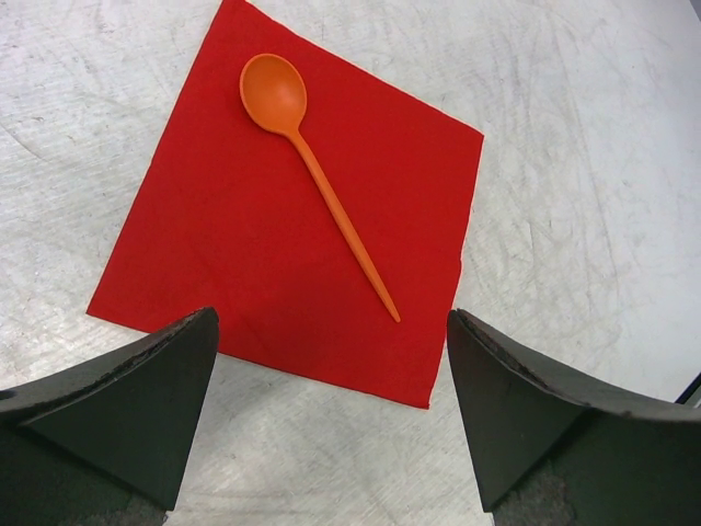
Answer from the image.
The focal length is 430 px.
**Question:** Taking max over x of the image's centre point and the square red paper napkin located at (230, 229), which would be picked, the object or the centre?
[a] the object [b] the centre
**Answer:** b

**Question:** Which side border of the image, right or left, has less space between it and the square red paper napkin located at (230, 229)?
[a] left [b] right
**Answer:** a

